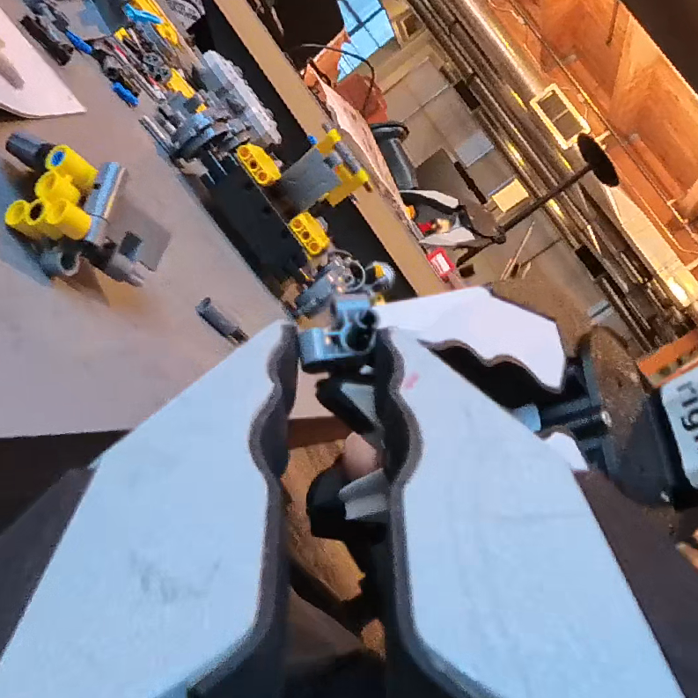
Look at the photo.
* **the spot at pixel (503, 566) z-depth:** 3.1 inches.
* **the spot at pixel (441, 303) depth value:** 7.1 inches.
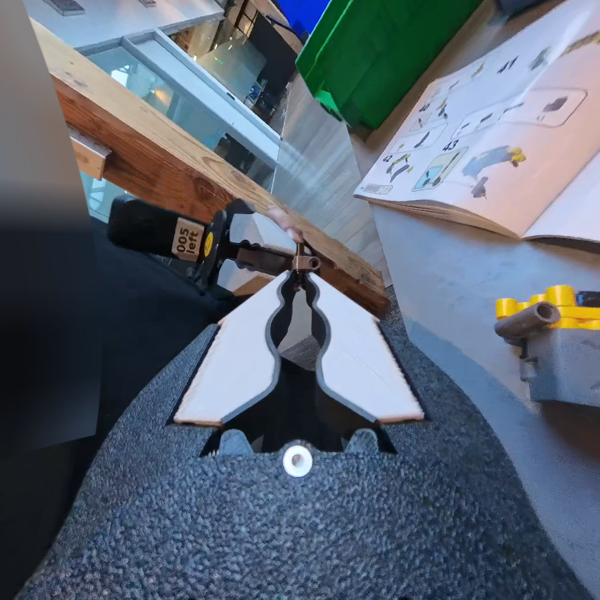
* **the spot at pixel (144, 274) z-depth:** 10.4 inches.
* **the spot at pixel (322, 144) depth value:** 108.4 inches.
